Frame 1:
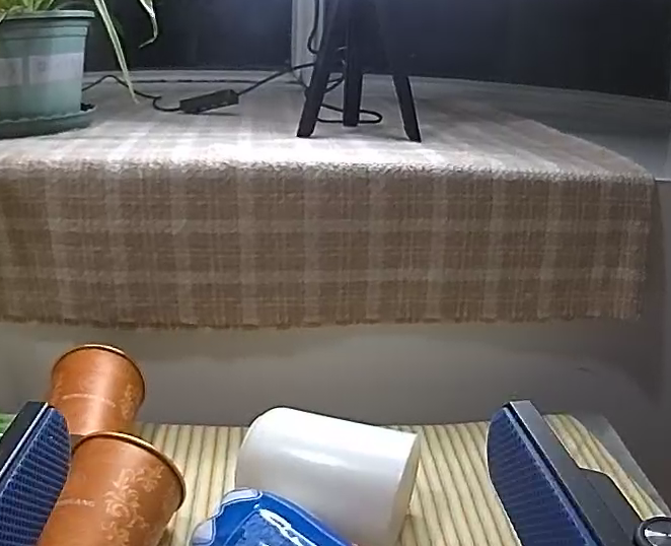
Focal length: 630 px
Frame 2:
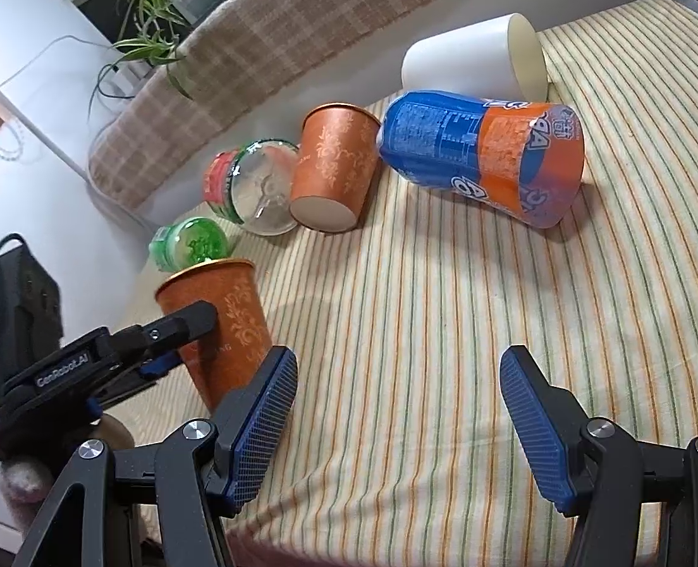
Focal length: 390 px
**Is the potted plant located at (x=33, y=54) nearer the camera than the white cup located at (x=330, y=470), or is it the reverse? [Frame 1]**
The white cup, by the look of it.

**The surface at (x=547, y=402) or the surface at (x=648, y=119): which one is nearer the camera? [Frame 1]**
I'd say the surface at (x=547, y=402).

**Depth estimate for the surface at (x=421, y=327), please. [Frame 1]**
The depth is 49.2 centimetres.

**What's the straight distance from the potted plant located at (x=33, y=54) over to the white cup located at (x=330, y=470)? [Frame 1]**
Straight line: 43.7 centimetres.

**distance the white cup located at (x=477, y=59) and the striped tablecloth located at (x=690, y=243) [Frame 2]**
They're about 16.8 centimetres apart.

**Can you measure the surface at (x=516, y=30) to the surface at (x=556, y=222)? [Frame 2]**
The distance is about 13.2 centimetres.

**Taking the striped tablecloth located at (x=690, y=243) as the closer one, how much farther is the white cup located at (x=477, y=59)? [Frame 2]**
It's 7.7 centimetres farther away.

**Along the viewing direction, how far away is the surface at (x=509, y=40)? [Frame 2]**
18.8 centimetres or so.

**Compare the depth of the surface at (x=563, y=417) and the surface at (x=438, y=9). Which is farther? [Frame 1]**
It would be the surface at (x=438, y=9).

